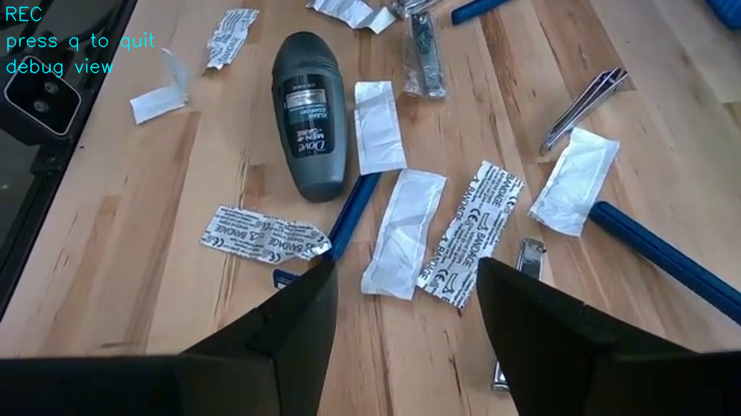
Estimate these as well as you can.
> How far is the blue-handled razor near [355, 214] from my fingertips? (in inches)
Estimated at 4.5 inches.
